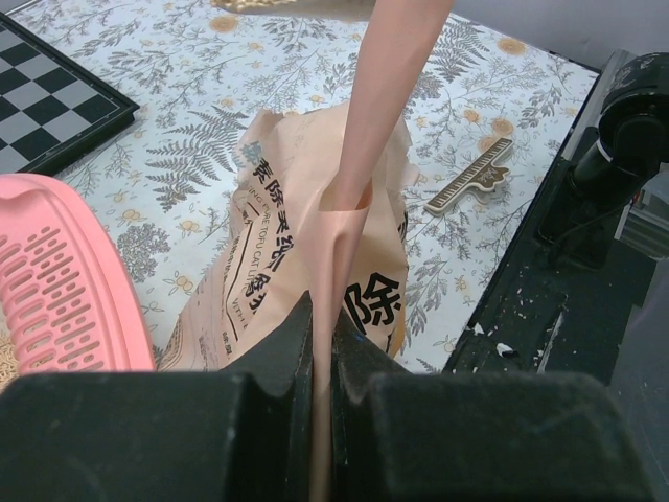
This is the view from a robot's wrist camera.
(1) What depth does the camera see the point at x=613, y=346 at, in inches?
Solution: Roughly 14.2 inches.
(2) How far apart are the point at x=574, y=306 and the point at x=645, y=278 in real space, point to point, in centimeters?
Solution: My estimate is 8.9 centimeters.
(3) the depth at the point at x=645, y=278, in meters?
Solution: Close to 0.399 meters.
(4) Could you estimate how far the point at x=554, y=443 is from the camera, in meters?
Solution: Looks like 0.030 meters.
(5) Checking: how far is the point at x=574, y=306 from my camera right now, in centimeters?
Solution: The point at x=574, y=306 sits about 37.9 centimeters away.
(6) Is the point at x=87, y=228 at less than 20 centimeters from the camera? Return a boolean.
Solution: false
